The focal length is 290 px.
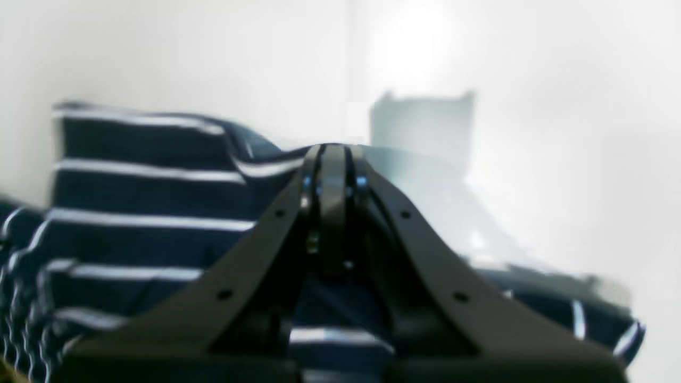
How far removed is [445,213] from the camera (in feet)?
0.43

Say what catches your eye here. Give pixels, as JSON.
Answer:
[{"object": "shirt", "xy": [155, 213]}]

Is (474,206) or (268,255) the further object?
(474,206)

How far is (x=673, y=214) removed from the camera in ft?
0.36

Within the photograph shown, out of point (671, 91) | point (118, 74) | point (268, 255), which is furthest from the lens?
point (118, 74)

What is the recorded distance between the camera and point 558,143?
110 millimetres

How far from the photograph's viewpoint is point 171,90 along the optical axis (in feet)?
0.46

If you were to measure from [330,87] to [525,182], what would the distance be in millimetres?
89

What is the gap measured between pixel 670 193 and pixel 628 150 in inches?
0.99

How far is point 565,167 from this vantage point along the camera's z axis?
11.3 centimetres

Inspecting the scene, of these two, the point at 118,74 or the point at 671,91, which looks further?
the point at 118,74

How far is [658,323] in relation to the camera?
0.13 metres

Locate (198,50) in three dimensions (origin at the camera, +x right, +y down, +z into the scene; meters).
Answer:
(-0.063, -0.062, 0.127)

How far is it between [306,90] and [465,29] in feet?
0.21

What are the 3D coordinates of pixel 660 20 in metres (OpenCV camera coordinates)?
(0.102, -0.055, 0.090)

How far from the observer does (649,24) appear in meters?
0.09

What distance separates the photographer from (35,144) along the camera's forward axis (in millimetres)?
169

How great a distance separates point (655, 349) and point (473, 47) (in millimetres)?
164
